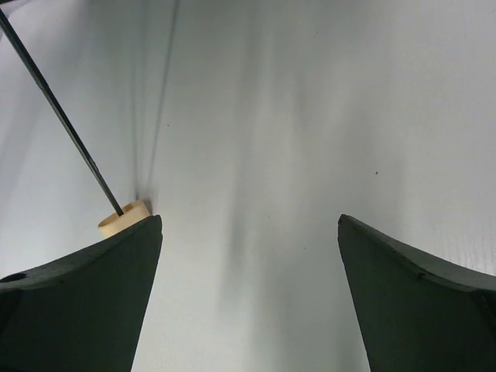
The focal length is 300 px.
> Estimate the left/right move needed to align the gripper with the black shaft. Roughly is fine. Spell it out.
left by seven inches
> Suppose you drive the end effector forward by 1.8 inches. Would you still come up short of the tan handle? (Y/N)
Y
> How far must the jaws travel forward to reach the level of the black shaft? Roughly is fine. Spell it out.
six inches
